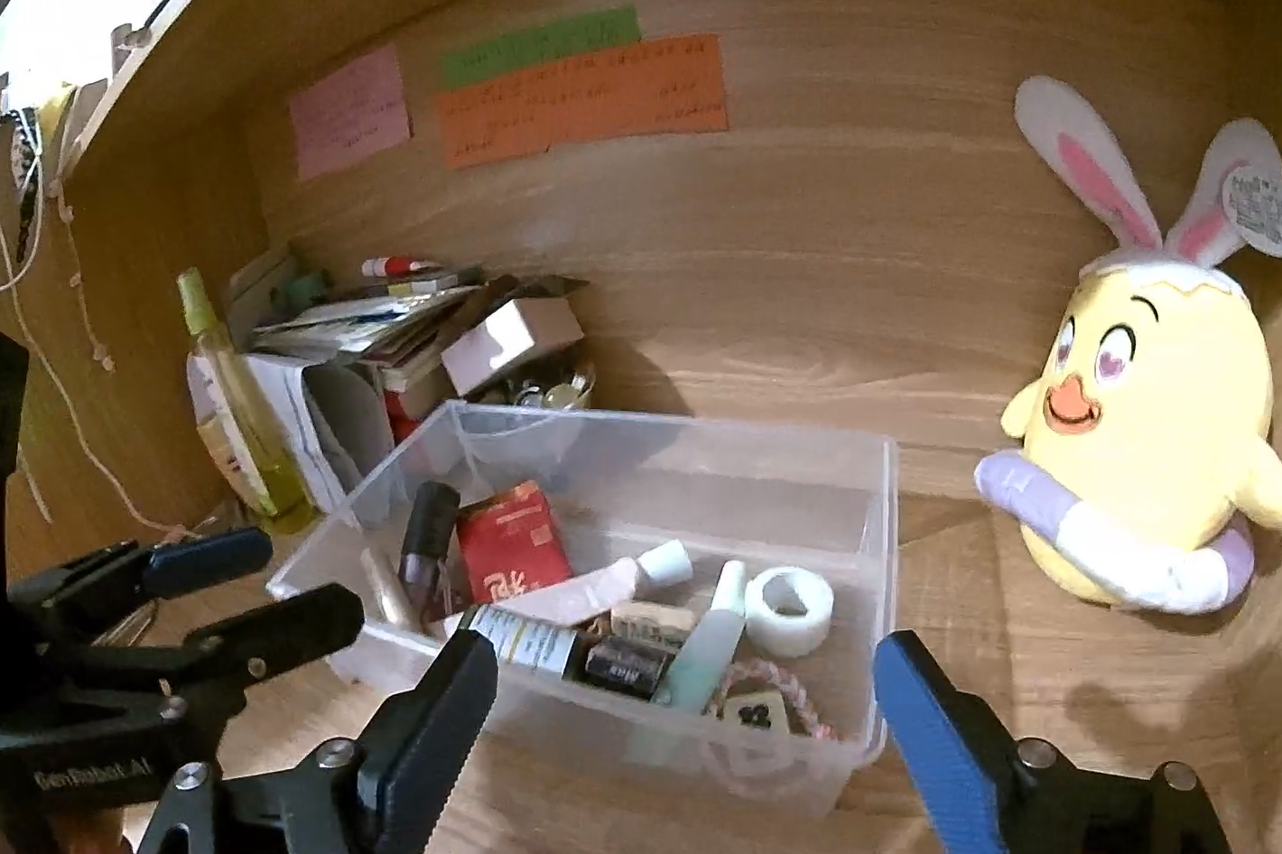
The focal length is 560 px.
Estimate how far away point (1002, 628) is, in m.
0.242
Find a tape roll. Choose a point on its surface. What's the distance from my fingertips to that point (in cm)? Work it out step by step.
Where the fingertips would meet: pixel (686, 647), depth ~ 12.9 cm
Tape roll: pixel (784, 635), depth ~ 23.4 cm
Forward = object depth - fingertip depth = 23.4 - 12.9 = 10.5 cm
Right of the fingertips ~ 4.4 cm
Down from the fingertips ~ 2.5 cm
Straight-line distance = sqrt(forward**2 + right**2 + down**2) = sqrt(10.5**2 + 4.4**2 + 2.5**2) = 11.7 cm
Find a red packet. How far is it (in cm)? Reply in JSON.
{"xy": [513, 552], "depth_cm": 28.9}
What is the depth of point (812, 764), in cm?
15.0
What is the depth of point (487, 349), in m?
0.335
